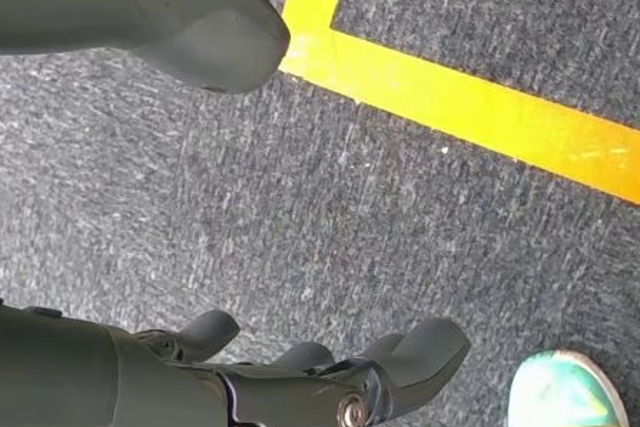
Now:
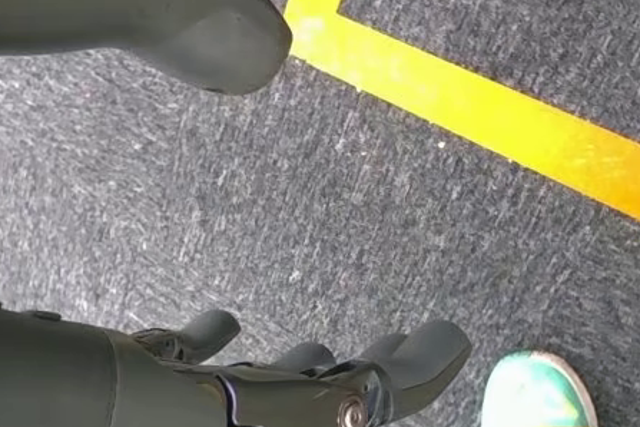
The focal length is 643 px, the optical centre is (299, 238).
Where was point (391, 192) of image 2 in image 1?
[398, 201]
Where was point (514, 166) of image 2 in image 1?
[520, 165]
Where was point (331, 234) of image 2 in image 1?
[340, 248]
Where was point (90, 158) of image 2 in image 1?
[94, 191]
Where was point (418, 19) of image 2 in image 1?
[412, 27]
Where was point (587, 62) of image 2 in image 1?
[585, 55]
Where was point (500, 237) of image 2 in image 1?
[512, 237]
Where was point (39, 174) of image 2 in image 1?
[43, 211]
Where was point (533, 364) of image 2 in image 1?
[556, 364]
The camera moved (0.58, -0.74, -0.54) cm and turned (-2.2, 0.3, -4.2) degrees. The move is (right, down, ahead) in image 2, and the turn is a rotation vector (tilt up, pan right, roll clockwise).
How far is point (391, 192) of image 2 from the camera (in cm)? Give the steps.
In image 1: (398, 201)
Lens distortion: small
Corrected for the turn = (398, 201) rotated by (2.2, -0.3, 4.2) degrees = (398, 183)
Shift in y = 183 − 192 = -9 px, too small to triangulate
Estimated depth ≈ 58.1 cm
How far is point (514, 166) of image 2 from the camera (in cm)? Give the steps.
In image 1: (520, 165)
Lens distortion: small
Corrected for the turn = (520, 165) rotated by (2.2, -0.3, 4.2) degrees = (523, 156)
Shift in y = 156 − 166 = -10 px
Pixels from centre = 156 − 238 = -82 px
Depth = (focal length × move down − pixels from centre × move ahead) ÷ shift = (643 × (-0.74) − (-82) × (-0.54)) ÷ (-10) = (-475.82 − 44.28) ÷ (-10) = -520.1 ÷ (-10) = 52.0 cm
